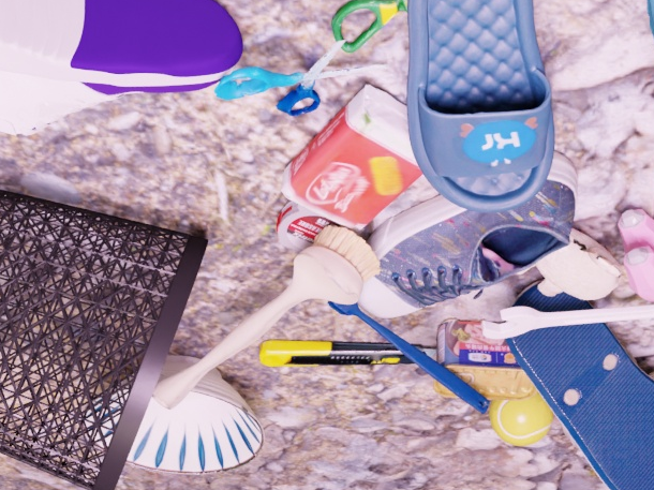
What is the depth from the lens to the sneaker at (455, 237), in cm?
80.0
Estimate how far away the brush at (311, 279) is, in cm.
82.9
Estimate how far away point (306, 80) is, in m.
0.659
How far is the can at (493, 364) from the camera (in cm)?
93.4
